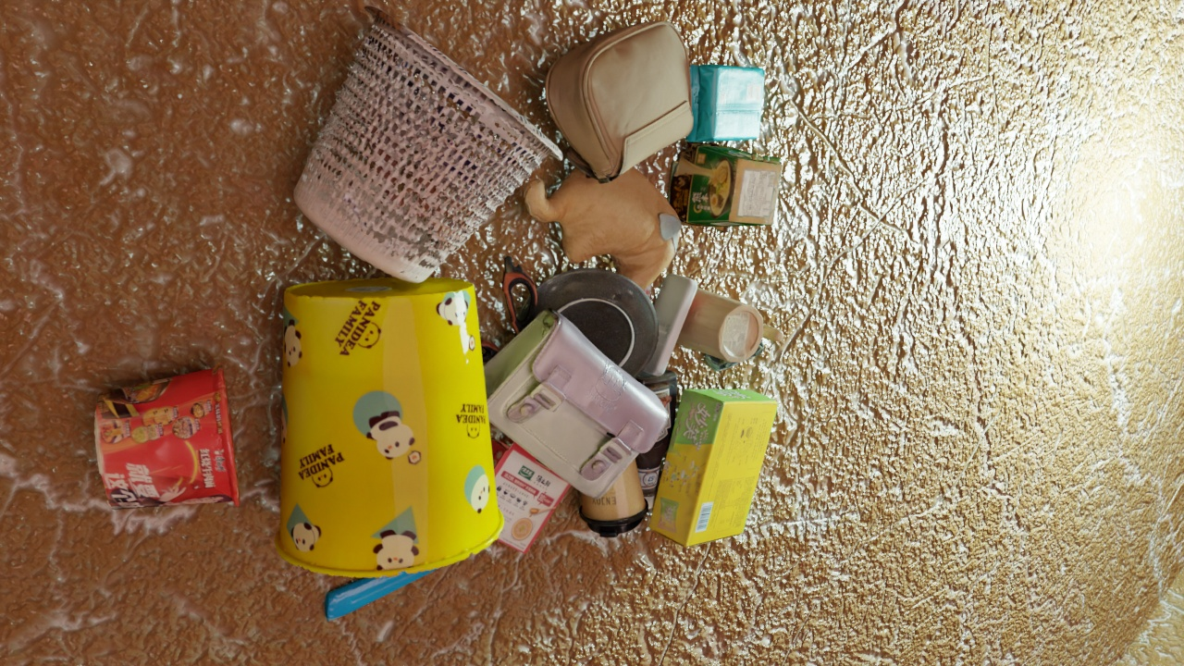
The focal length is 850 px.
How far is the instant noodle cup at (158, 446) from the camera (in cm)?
79.0
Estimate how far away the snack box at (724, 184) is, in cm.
109.2
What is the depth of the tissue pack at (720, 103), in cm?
107.2
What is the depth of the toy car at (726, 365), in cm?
121.2
